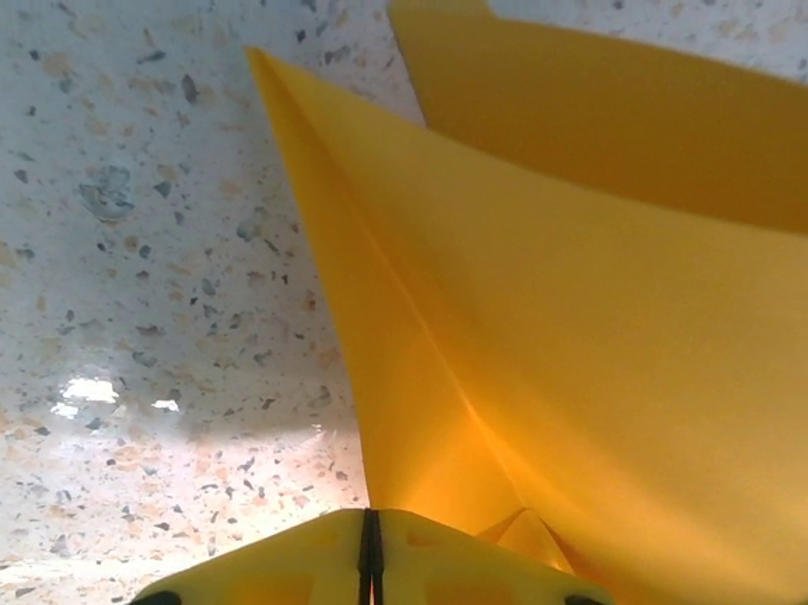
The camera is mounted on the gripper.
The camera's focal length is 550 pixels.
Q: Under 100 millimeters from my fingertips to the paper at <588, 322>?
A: Yep
